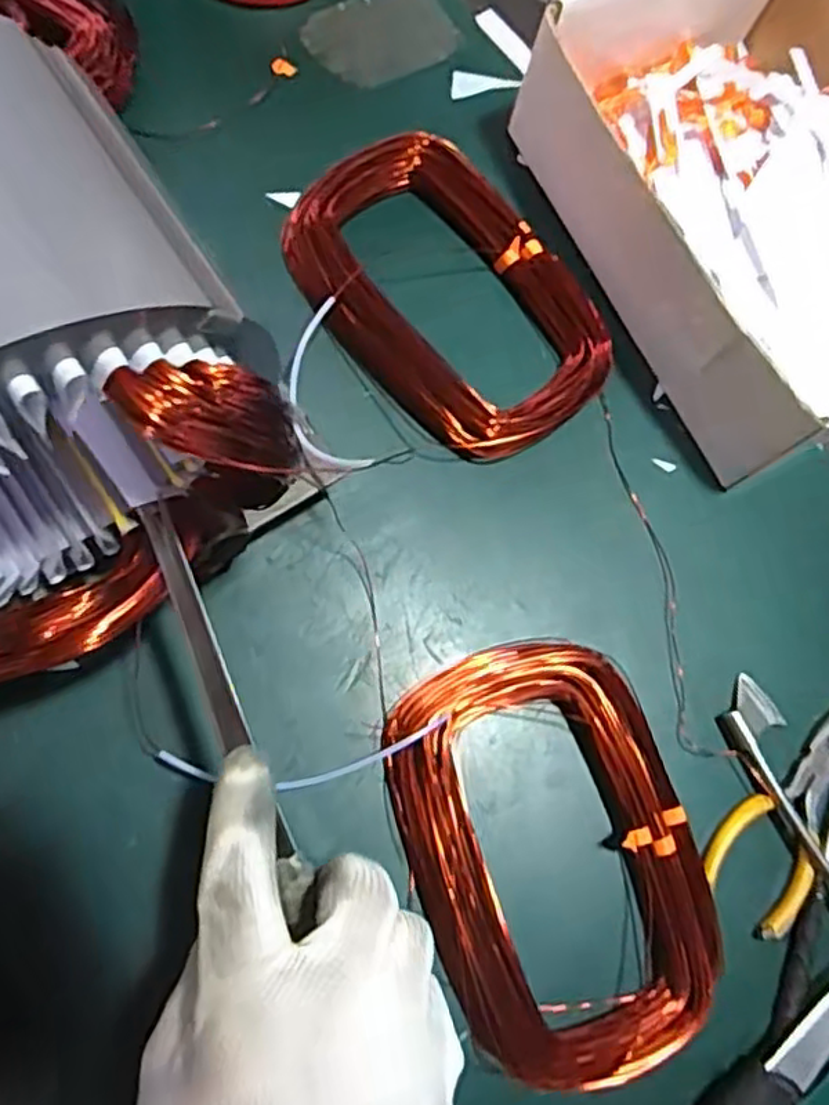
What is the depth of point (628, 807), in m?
0.333
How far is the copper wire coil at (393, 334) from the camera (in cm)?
40.5
